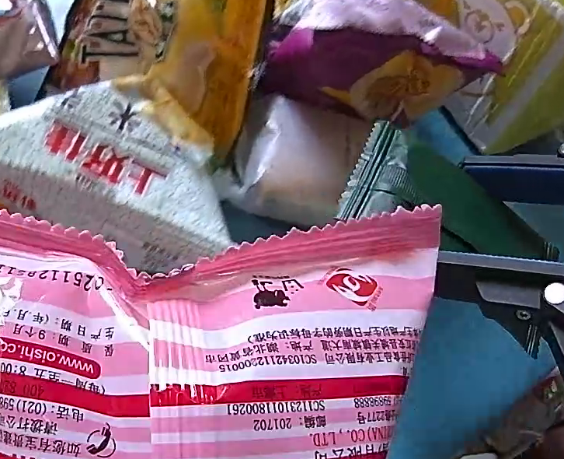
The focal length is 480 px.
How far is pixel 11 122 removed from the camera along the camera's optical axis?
140 millimetres

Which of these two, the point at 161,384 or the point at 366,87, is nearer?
the point at 161,384

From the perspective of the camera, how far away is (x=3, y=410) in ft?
0.20

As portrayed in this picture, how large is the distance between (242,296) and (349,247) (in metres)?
0.02

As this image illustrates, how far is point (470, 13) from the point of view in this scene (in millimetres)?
257

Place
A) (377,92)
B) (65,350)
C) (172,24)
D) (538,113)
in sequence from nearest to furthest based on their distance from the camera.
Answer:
1. (65,350)
2. (172,24)
3. (377,92)
4. (538,113)

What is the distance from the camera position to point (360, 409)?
0.08m

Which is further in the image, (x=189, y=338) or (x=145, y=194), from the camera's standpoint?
(x=145, y=194)

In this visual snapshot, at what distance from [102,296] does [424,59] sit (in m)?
0.21

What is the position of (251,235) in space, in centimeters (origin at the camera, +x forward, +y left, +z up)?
(23.2, 1.5, -0.3)

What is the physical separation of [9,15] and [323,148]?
16.7 cm

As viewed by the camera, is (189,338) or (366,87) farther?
(366,87)

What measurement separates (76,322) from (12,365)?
0.041 feet

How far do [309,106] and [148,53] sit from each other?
8.4 cm

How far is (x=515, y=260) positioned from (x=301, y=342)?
0.10 metres

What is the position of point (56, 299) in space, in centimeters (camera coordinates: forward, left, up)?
(6.9, 3.5, -1.1)

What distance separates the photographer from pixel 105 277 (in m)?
0.07

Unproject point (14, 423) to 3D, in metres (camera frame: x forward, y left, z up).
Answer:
(0.061, 0.041, -0.030)

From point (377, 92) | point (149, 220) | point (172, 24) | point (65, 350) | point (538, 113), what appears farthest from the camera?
point (538, 113)

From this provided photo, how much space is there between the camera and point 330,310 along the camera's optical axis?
0.260 ft

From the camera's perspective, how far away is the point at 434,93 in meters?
0.25

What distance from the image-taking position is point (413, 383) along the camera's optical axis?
8.59 inches

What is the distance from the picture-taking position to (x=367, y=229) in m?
0.09
